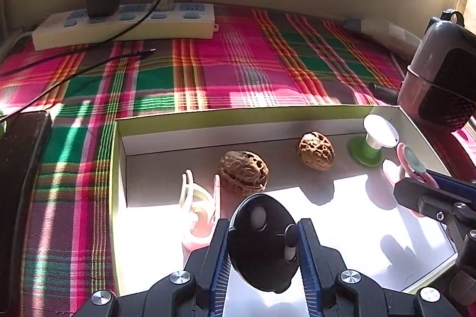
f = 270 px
Query: need width of the walnut near (315, 150)
a: 1.3 cm
b: 2.8 cm
Result: b
